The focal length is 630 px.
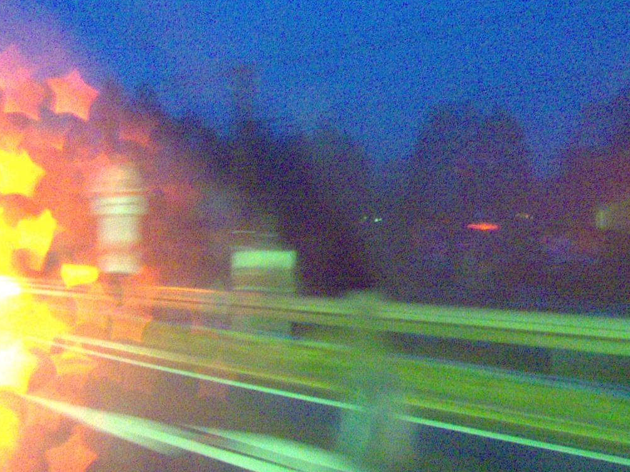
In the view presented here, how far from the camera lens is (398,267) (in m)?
22.8

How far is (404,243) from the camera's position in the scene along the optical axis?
2372 cm

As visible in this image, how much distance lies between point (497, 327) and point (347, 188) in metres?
19.0

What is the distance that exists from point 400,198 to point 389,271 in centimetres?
507

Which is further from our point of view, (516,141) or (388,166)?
(388,166)

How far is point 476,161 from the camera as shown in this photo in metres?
20.3

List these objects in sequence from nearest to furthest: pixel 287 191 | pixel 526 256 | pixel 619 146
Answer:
pixel 526 256, pixel 287 191, pixel 619 146

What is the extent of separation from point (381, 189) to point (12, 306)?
17878 millimetres

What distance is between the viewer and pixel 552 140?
19738 mm

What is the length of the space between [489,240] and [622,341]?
601 inches

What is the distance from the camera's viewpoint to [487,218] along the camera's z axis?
20.7 metres

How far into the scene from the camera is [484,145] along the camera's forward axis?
2019cm

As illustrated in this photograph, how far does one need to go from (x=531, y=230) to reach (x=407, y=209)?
6.29m

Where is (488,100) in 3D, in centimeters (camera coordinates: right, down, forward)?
(543, -415, 2024)

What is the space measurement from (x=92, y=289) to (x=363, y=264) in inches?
598

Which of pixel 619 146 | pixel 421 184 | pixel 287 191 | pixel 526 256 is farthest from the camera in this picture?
pixel 619 146

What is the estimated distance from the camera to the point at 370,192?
25792 millimetres

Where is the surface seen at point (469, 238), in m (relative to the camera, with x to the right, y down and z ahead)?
(4.92, 0.07, 20.66)

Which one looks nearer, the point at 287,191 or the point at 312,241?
the point at 312,241

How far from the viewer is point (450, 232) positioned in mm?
21464

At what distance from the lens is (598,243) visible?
1766 inches

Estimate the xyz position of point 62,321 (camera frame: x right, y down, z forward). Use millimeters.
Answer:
(-4309, 1423, 10358)
